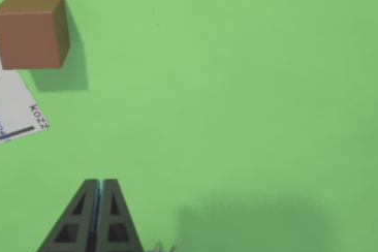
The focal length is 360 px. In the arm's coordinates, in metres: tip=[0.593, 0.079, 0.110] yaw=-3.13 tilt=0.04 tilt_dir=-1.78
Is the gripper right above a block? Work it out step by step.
Block: pixel (31, 32)
Where the gripper would land: (118, 46)
Error right in the picture ≈ -0.037 m
Error up in the picture ≈ 0.018 m
Picture right, in the arm's axes = (cos(yaw), sin(yaw)) = (cos(-3.13), sin(-3.13)) = (-1.000, -0.012)
Picture up, in the arm's axes = (-sin(yaw), cos(yaw)) = (0.012, -1.000)
Move = error right * picture right + error up * picture up = -0.037 * (-1.000, -0.012) + 0.018 * (0.012, -1.000) = (0.037, -0.018) m
Target = tip + move = (0.593, 0.079) + (0.037, -0.018) = (0.630, 0.061) m
Distance to move = sqrt(0.037^2 + (-0.018)^2) = 0.041 m
Lined up (within 0.02 m)? 0.041 >= 0.02, so no
